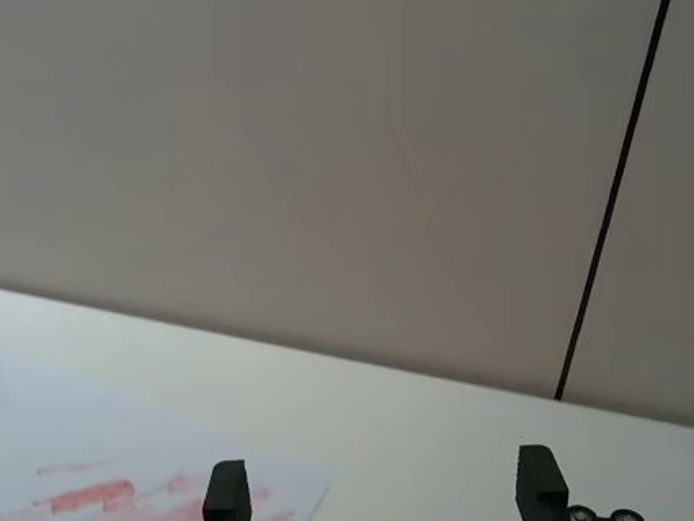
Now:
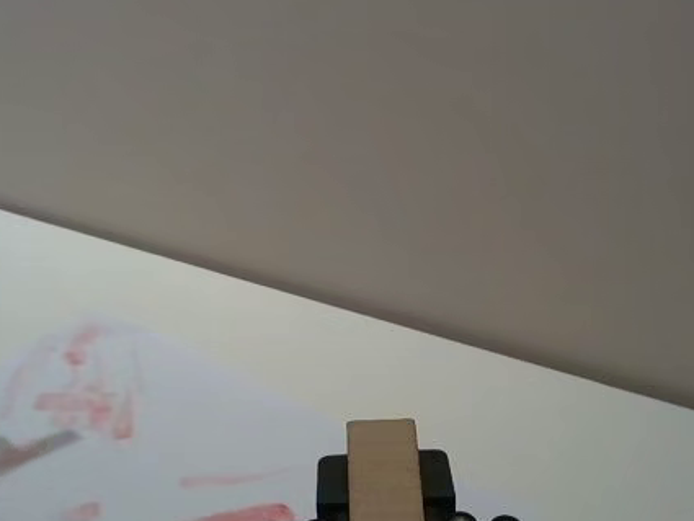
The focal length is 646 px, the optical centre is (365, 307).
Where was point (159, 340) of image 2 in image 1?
[21, 362]
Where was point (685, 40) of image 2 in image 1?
[399, 99]
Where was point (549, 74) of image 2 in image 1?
[314, 127]
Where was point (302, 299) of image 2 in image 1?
[152, 322]
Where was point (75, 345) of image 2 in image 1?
out of view
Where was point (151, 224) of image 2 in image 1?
[16, 267]
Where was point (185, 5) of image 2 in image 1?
[30, 81]
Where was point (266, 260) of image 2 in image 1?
[120, 291]
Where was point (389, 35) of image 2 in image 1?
[194, 101]
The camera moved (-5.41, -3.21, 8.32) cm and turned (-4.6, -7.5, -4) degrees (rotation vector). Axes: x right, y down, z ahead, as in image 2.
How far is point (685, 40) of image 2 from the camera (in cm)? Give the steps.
Same point in image 1: (399, 99)
Lens distortion: small
With the camera's turn undone = (399, 99) rotated by (4.6, 7.5, 4) degrees = (504, 42)
Disparity in x = 504 - 685 = -181 px
Pixels from centre = 504 - 365 = 139 px
Depth = (focal length * move right - pixels from centre * move ahead) / disparity = (646 * (-5.41) - 139 * 8.32) / (-181) = (-3494.86 - 1156.48) / (-181) = -4651.34 / (-181) = 25.7 cm
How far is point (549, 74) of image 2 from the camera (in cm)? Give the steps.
Same point in image 1: (314, 127)
Lens distortion: small
With the camera's turn undone = (314, 127) rotated by (4.6, 7.5, 4) degrees = (413, 70)
Disparity in x = 413 - 549 = -136 px
Pixels from centre = 413 - 365 = 48 px
Depth = (focal length * move right - pixels from centre * move ahead) / disparity = (646 * (-5.41) - 48 * 8.32) / (-136) = (-3494.86 - 399.36) / (-136) = -3894.22 / (-136) = 28.6 cm
